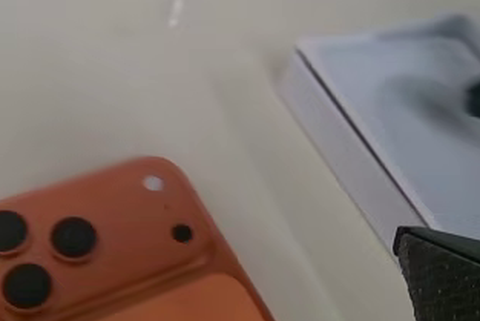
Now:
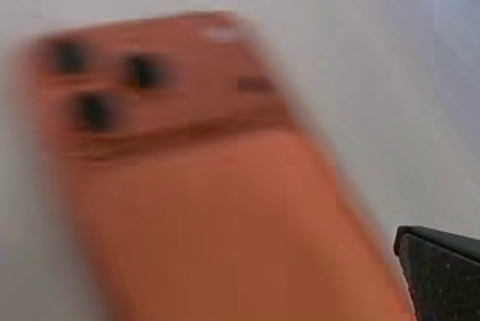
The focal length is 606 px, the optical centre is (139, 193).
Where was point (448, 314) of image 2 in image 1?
on the gripper
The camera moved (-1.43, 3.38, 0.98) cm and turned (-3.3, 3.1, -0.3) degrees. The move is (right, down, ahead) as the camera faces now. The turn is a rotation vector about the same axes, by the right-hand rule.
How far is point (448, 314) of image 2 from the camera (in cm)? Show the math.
Match in image 1: it moves with the camera, so can't triangulate
Estimated depth ≈ 8.6 cm
